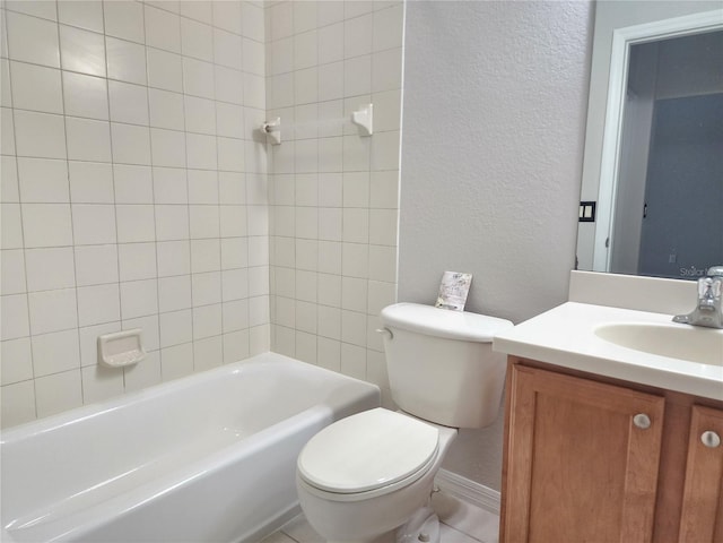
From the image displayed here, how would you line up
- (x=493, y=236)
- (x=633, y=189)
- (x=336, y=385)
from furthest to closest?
(x=336, y=385) → (x=493, y=236) → (x=633, y=189)

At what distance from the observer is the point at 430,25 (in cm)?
169

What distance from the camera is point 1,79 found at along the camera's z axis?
1477mm

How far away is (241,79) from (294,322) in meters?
1.17

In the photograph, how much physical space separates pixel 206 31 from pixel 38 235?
1079 mm

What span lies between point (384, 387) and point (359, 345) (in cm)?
21

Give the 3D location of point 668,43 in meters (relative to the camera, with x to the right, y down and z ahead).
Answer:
(0.86, -0.64, 1.30)

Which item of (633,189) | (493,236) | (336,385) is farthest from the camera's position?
(336,385)

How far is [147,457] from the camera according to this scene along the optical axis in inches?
71.2

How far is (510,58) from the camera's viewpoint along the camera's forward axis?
60.0 inches

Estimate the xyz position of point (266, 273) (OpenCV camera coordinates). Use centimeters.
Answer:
(-49, 1, 237)

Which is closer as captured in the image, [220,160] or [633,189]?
[633,189]

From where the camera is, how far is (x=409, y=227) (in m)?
1.84

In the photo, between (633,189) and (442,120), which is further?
(442,120)

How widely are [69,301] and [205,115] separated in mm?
933

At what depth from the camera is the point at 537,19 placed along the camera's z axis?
4.79 feet

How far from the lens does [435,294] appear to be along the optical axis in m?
1.81

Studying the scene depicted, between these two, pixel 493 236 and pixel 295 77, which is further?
pixel 295 77

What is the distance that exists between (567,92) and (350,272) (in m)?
1.07

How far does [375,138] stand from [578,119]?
0.77 metres

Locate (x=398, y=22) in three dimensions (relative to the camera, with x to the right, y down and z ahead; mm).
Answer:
(140, -951, 1766)

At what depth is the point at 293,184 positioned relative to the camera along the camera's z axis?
2.21 meters

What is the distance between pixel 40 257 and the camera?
160 cm
